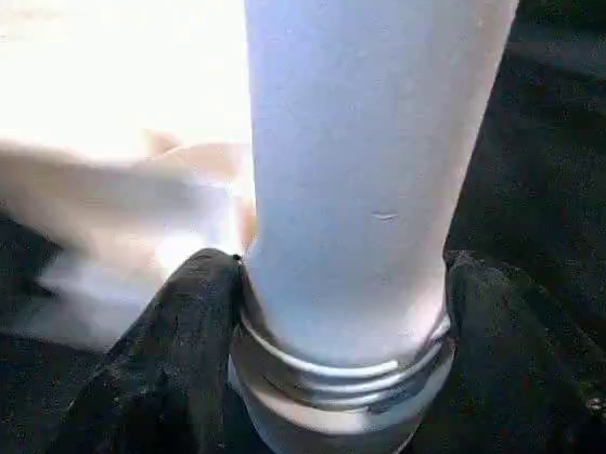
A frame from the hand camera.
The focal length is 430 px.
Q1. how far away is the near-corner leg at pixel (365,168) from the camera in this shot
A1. The near-corner leg at pixel (365,168) sits 0.065 m from the camera.

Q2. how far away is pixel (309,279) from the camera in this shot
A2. Pixel (309,279) sits 0.080 m from the camera.

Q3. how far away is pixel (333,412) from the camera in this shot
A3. Pixel (333,412) sits 0.092 m from the camera.

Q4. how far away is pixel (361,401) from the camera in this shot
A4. Pixel (361,401) sits 0.091 m from the camera.

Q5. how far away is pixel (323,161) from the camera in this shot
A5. Pixel (323,161) sits 0.065 m from the camera.

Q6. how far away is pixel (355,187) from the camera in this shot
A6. Pixel (355,187) sits 0.067 m from the camera.

